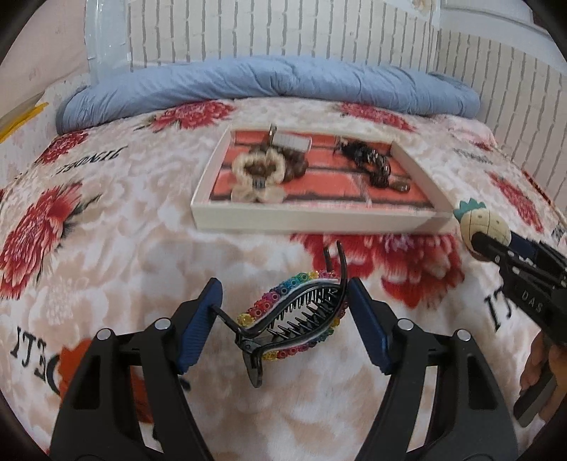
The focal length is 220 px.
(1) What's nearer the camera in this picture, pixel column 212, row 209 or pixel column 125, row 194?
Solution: pixel column 212, row 209
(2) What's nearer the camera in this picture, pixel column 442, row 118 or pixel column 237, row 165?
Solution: pixel column 237, row 165
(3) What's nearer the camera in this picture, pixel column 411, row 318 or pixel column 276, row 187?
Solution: pixel column 411, row 318
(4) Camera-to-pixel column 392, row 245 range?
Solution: 229 millimeters
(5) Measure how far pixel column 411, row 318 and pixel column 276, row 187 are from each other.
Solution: 204 millimeters
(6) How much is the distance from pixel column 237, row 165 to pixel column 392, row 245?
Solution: 209 millimeters
